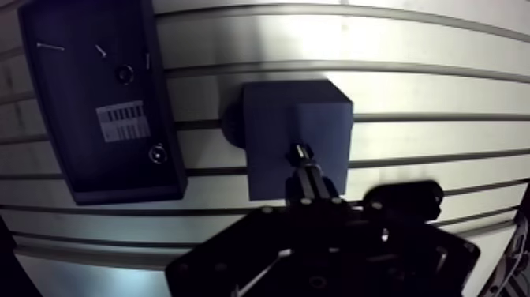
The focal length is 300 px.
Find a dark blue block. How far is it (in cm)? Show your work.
Pixel: (299, 111)
Edge pixels: (246, 141), (350, 135)
Size in pixels = √((350 - 246)² + (141 - 135)²) = 104 px
Actual size ≈ 7.3 cm
Distance from the camera = focal length × actual size / size in pixels = 300 × 7.3 / 104 = 21.1 cm
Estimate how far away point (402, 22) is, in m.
0.23
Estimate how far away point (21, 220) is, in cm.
33.1
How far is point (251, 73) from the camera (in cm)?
25.4
